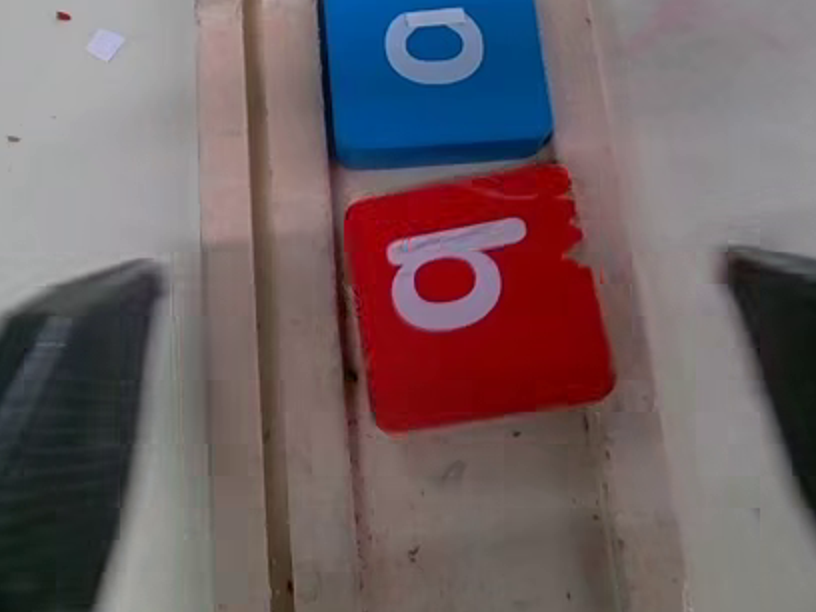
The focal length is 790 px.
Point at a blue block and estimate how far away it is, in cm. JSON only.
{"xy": [431, 35], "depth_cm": 11.4}
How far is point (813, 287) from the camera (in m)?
0.08
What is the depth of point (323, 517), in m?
0.10
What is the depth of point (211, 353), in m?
0.11
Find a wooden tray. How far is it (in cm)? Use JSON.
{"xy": [481, 561], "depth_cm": 10.1}
